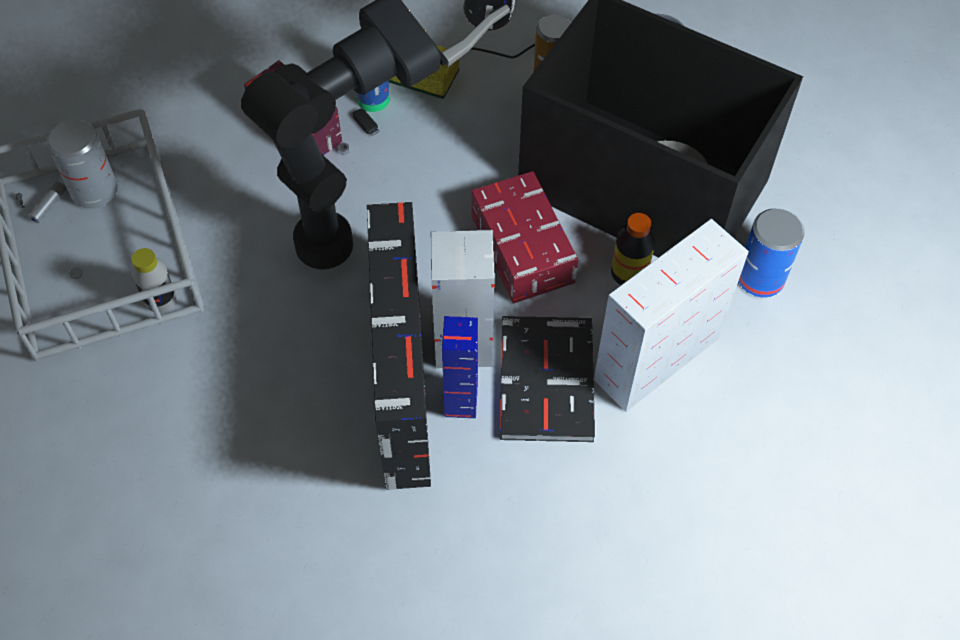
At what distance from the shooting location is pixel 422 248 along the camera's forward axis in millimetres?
1702

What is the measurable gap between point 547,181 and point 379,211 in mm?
299

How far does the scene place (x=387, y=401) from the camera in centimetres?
136.6

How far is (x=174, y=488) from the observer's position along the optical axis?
59.75 inches

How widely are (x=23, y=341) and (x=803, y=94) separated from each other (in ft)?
3.815

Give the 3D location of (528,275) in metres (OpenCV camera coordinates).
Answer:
(0.063, -0.058, 1.609)

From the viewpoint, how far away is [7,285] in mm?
1579

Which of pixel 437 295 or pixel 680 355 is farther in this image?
pixel 680 355

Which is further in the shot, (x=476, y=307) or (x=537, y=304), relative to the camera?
(x=537, y=304)

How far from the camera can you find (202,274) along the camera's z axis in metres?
1.679

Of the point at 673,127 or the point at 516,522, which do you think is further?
the point at 673,127

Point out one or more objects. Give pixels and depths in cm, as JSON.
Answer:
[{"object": "box", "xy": [463, 285], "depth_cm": 143.4}]

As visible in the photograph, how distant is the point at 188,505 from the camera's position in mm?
1506

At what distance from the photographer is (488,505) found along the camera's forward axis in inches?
59.37

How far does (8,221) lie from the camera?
5.604 ft

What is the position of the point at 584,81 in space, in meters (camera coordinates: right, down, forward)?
(0.151, -0.344, 1.775)

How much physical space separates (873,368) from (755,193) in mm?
287

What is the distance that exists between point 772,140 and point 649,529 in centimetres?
52.7
